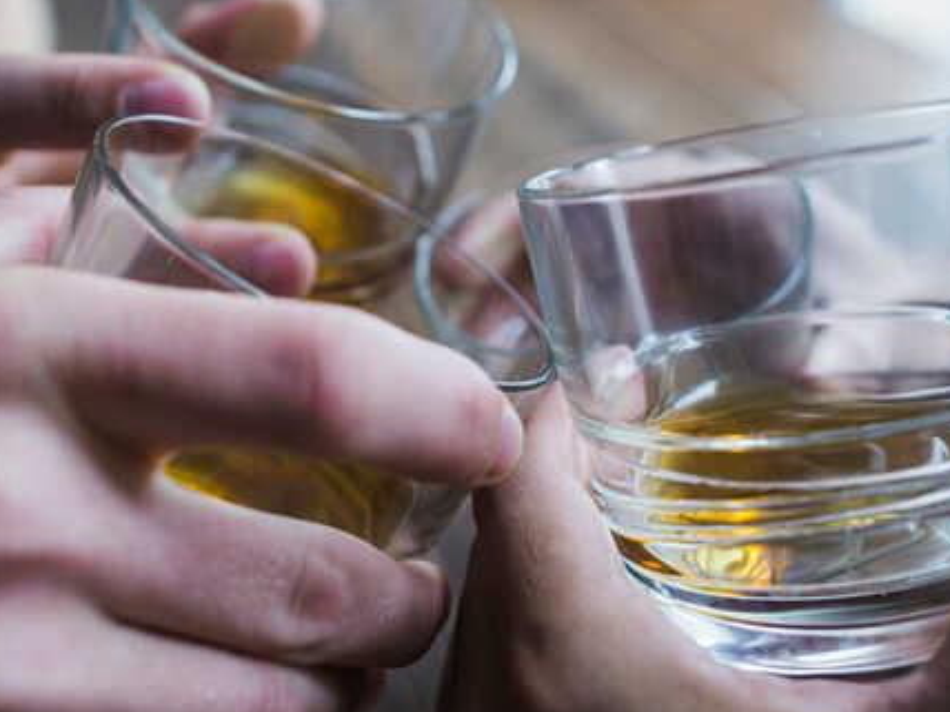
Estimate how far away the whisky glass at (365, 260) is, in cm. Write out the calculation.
Edge pixels: (75, 184), (552, 383)
True span: about 16.0 cm
Span in the image = sqrt((552 - 75)^2 + (383 - 184)^2) = 517 px
Focal length: about 1420 px
Distance = focal length * true span / span in the image = 1420 * 16.0 / 517 = 43.9 cm
